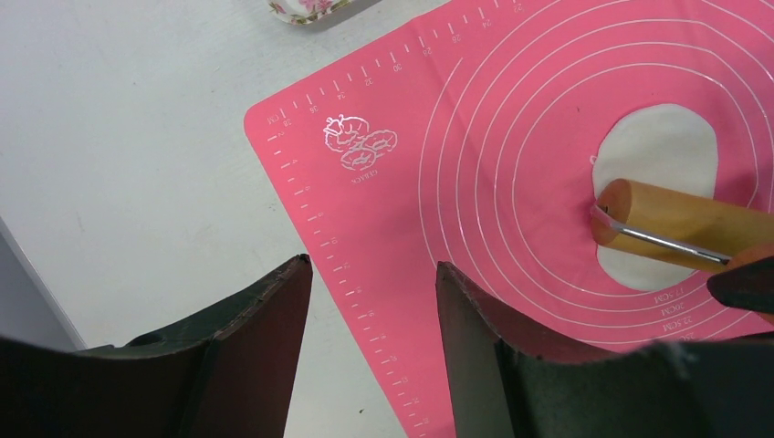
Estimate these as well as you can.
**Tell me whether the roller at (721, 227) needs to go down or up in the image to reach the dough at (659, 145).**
up

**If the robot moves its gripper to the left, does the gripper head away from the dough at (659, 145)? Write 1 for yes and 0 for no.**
1

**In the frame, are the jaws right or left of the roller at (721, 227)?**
left

